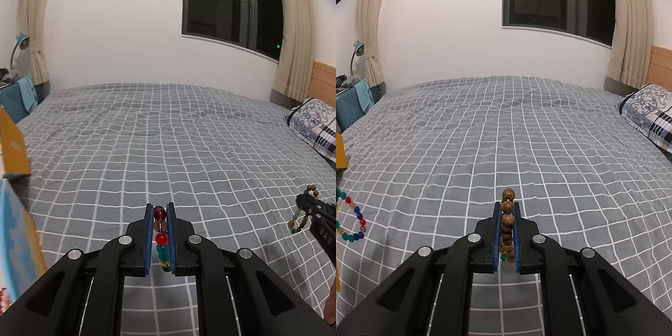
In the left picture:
> The white grid at column 160, row 144 is how far from the camera?
~0.511 meters
> how far away is point column 231, row 55 from the camera in this shot
~0.882 meters
> Give me the range from the camera to point column 112, row 88.
~0.901 meters
> What's the camera depth reading for point column 119, row 213?
~0.275 meters
> How distant is point column 203, row 147 from the white grid at column 160, row 144?
~0.136 meters
> Going by depth from the camera, is point column 203, row 147 the nearer one relative to point column 63, row 59? Yes or no?
Yes
> i need the depth for point column 239, row 224
~0.275 meters
